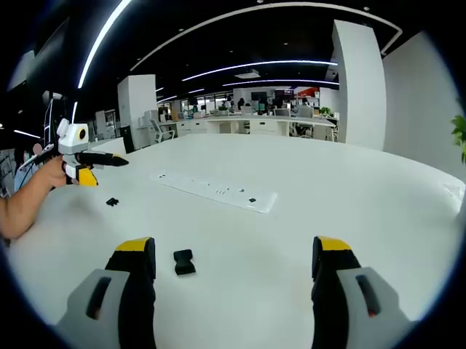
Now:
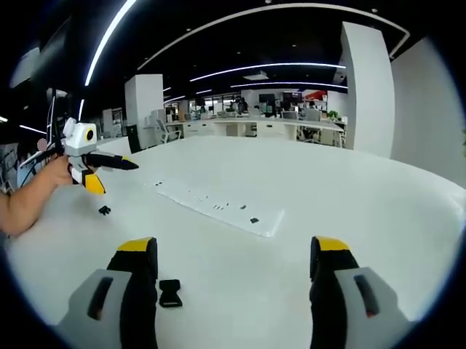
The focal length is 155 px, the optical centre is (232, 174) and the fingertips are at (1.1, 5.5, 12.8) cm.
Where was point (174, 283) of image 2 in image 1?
[186, 252]
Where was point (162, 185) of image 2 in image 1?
[165, 177]
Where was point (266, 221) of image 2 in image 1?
[262, 200]
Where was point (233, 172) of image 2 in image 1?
[230, 164]
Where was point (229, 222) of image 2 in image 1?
[229, 202]
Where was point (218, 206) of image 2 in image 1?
[220, 191]
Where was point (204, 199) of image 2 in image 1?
[207, 186]
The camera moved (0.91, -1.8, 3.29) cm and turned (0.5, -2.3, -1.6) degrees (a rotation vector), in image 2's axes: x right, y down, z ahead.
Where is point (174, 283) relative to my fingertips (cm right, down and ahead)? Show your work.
Same point in image 1: (186, 252)
Lens distortion: too large to triangulate
Depth by eye ≈ 10.6 cm
Right of the camera ≈ -5.2 cm
Down from the camera ≈ 9.8 cm
Offset = (right, down, depth) − fingertips = (-5.2, 9.8, 10.6) − (1.1, 5.5, 12.8) = (-6.3, 4.3, -2.2) cm
Between the fingers? no
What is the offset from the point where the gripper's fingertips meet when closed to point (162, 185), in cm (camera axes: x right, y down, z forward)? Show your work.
Same point in image 1: (165, 177)
Lens distortion: too large to triangulate
Depth by eye ≈ 31.0 cm
Right of the camera ≈ -15.2 cm
Down from the camera ≈ 2.3 cm
Offset = (right, down, depth) − fingertips = (-15.2, 2.3, 31.0) − (1.1, 5.5, 12.8) = (-16.3, -3.2, 18.2) cm
Between the fingers? no
